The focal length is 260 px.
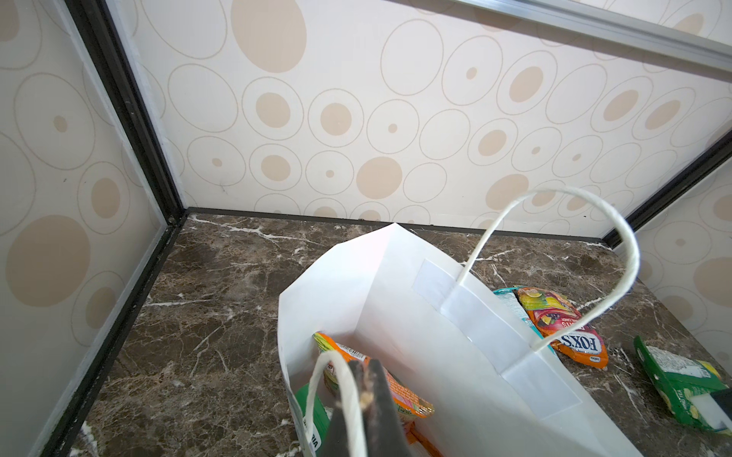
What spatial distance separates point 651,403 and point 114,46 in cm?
99.8

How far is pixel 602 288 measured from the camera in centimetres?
62.1

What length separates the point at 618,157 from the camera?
1.966 ft

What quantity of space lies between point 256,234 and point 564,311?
0.626m

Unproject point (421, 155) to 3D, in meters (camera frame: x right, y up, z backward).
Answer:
(0.126, 0.146, -0.551)

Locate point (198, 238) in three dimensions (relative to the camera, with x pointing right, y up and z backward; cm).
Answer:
(-31.7, -1.7, -49.4)

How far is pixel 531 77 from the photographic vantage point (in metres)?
0.461

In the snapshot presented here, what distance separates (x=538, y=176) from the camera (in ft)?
2.040

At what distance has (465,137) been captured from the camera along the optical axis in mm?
531

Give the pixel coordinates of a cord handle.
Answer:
(344, 399)

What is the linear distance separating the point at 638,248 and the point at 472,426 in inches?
33.66

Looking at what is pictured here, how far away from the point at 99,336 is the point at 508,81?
0.785m

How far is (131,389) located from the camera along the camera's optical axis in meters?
0.325

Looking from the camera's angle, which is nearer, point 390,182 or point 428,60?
point 428,60

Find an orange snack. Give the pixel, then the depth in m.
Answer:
(403,396), 0.249 m

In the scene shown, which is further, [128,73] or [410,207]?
[410,207]

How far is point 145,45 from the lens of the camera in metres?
0.371

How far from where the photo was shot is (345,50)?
15.87 inches

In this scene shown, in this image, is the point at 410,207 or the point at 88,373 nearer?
the point at 88,373
